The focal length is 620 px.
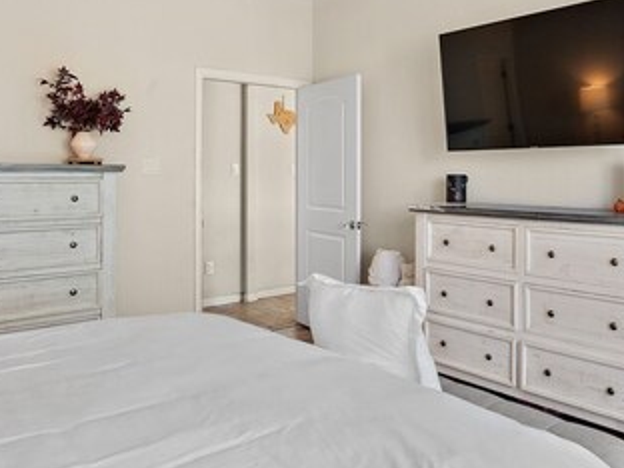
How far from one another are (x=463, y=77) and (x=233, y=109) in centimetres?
294

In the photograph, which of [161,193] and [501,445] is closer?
[501,445]

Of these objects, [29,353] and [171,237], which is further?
[171,237]

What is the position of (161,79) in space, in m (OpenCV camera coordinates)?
(-1.04, -1.10, 4.40)

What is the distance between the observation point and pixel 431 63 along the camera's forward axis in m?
4.00

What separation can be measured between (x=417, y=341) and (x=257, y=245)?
14.4 ft

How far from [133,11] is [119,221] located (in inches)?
56.0

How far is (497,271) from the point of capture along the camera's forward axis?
3108mm

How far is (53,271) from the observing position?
3.63 m

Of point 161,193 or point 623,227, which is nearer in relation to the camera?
point 623,227

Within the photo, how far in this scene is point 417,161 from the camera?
13.8ft

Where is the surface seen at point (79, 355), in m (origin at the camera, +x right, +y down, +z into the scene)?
(-0.64, 0.33, 1.91)

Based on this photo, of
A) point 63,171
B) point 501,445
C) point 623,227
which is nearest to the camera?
point 501,445

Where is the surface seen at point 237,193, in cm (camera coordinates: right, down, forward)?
(-70, -42, 611)

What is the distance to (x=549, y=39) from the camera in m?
3.00

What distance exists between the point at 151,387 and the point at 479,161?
269cm

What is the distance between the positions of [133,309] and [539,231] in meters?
2.78

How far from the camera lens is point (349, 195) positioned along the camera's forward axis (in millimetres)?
4451

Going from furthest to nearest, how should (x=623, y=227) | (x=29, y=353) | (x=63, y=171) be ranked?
(x=63, y=171) → (x=623, y=227) → (x=29, y=353)

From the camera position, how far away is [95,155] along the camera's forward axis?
412 cm

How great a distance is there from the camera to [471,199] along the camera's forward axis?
3.81 m

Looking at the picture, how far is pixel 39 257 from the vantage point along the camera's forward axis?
3.59 m

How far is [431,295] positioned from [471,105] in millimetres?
1149
